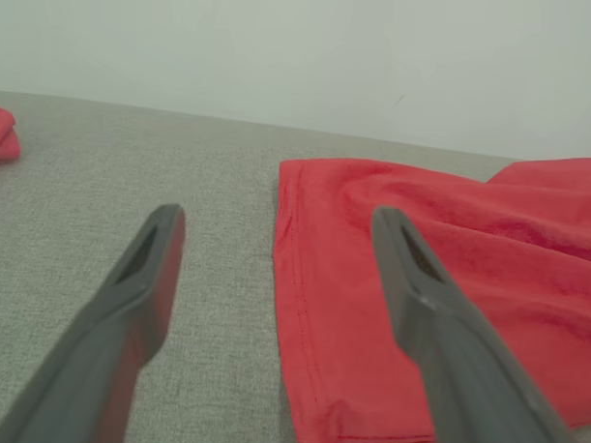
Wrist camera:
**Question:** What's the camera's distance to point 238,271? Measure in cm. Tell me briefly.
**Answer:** The camera is 27.3cm from point 238,271.

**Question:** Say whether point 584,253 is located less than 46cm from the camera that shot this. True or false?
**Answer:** true

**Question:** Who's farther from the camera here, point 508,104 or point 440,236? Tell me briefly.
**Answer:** Point 508,104.

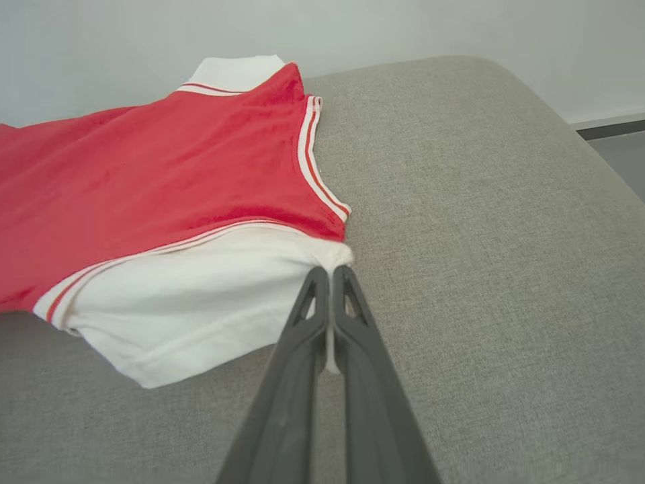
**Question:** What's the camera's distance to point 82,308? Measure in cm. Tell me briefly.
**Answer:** The camera is 14.9cm from point 82,308.

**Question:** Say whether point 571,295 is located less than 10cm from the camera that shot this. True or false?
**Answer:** false

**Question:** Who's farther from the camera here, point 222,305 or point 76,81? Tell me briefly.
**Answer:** Point 76,81.

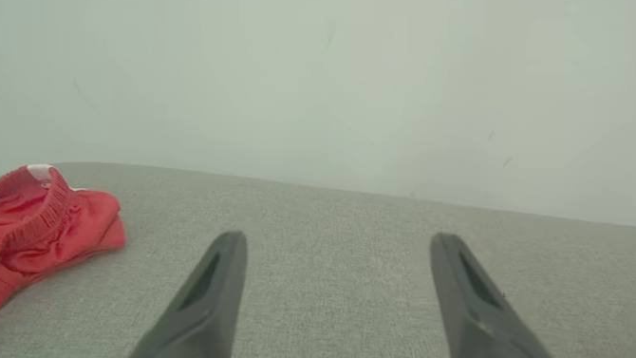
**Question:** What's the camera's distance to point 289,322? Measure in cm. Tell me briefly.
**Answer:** The camera is 26.7cm from point 289,322.

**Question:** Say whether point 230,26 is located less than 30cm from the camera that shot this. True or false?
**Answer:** false

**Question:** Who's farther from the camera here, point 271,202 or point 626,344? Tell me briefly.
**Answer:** Point 271,202.

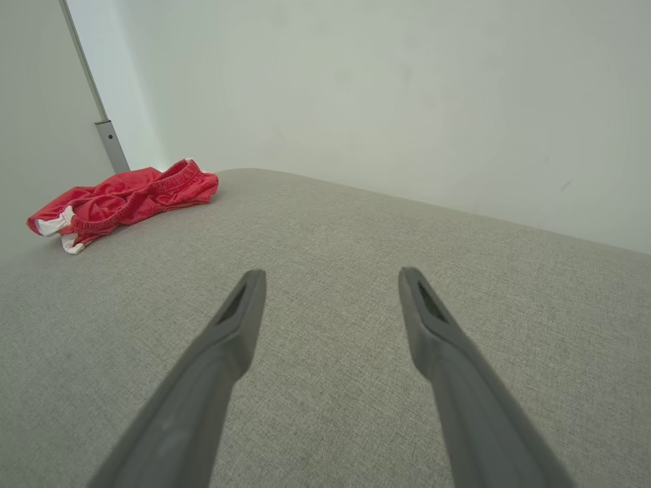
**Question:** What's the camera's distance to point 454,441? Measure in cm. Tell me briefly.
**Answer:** The camera is 6.5cm from point 454,441.

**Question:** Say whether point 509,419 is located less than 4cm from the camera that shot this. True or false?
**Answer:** false

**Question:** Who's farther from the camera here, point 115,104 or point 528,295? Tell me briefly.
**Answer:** Point 115,104.

